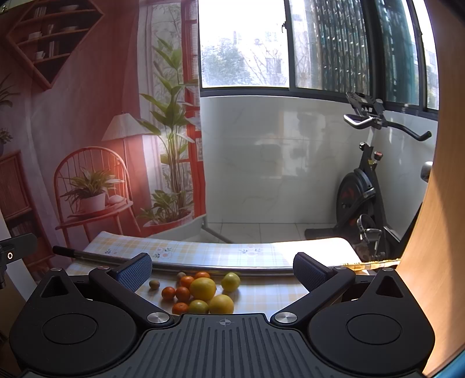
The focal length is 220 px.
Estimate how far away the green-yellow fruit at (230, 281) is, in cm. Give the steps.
Actual span ≈ 4.7 cm
Edges: (223, 289), (237, 275)
Span in pixels = sqrt((237 - 223)^2 + (289 - 275)^2) = 20 px
Depth = focal length * actual span / span in pixels = 220 * 4.7 / 20 = 51.7 cm
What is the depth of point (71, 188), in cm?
87.6
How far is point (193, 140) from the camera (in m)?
1.26
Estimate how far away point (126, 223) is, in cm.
112.9
